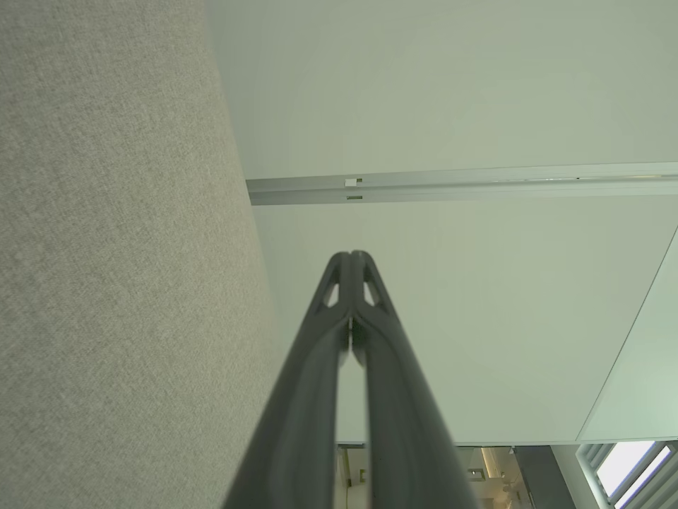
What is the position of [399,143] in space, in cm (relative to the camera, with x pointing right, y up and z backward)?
(11.7, 21.5, -65.4)

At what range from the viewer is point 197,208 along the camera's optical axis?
28.0 cm

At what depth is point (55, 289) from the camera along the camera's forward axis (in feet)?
0.510

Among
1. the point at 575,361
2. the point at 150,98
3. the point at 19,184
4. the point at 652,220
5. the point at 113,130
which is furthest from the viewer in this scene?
the point at 575,361

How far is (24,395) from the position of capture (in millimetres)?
142

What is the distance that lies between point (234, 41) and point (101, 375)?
60.7 centimetres

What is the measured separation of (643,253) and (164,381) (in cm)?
88.8

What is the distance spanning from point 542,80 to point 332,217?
0.460 meters

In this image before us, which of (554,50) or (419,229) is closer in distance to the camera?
(554,50)

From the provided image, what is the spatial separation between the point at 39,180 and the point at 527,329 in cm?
93.6

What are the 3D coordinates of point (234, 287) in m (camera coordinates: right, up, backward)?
(-0.106, -0.033, -0.351)

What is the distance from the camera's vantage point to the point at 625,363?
2.695ft

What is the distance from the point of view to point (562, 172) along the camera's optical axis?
2.142ft

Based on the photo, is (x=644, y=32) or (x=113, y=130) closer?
(x=113, y=130)

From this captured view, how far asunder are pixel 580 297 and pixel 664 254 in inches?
7.16

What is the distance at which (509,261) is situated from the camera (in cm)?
76.0

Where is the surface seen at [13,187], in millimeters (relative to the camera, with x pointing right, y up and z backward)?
(-134, 27, -136)

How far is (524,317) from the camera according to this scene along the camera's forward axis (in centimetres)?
82.4

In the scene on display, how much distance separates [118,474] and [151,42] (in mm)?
269

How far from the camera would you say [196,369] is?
0.277 m

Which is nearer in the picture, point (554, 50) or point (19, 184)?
point (19, 184)

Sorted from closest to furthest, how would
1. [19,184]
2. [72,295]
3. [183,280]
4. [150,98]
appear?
[19,184]
[72,295]
[150,98]
[183,280]

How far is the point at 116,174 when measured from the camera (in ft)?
0.625
